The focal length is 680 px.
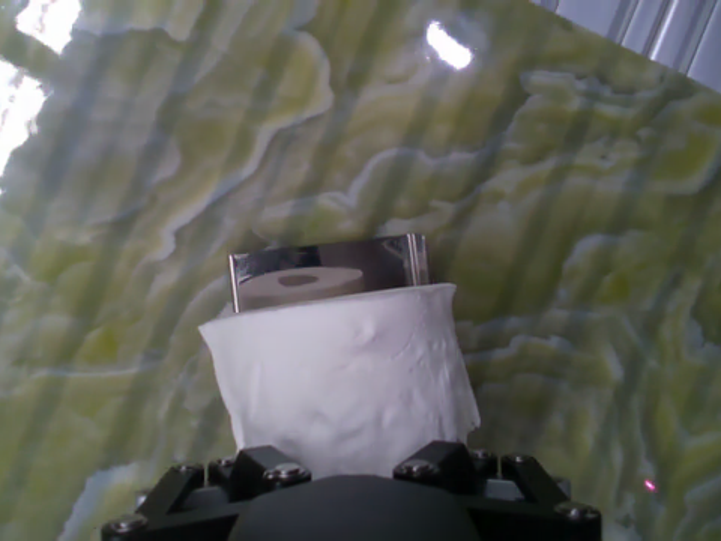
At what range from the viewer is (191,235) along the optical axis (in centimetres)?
34.8

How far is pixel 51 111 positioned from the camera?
0.34 m

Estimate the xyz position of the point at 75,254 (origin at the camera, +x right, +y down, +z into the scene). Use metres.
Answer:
(-0.144, -0.008, 0.344)

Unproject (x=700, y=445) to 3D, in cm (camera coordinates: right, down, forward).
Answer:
(18.7, 9.6, 37.6)

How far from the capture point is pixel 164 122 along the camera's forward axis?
345 mm

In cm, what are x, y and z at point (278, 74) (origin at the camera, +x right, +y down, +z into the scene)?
(-4.2, -10.1, 34.8)

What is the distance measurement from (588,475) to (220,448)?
7.81 inches

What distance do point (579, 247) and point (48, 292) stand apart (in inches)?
10.88

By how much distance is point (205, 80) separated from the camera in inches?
13.59

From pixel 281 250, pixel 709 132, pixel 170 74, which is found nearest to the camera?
pixel 281 250

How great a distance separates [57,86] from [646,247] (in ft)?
1.04

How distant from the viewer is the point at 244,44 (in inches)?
13.62

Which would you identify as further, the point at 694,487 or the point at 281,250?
the point at 694,487

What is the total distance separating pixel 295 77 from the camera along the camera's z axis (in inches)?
13.73

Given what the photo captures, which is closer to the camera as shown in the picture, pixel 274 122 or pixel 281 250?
pixel 281 250

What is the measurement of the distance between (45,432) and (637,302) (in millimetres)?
317

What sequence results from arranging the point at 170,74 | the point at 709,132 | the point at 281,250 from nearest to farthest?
1. the point at 281,250
2. the point at 170,74
3. the point at 709,132

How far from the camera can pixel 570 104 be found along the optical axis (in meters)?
0.36

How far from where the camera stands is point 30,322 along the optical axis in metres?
0.34

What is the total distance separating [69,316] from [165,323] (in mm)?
47

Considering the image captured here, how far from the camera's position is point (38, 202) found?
1.121ft

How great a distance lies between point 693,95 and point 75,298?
13.45 inches
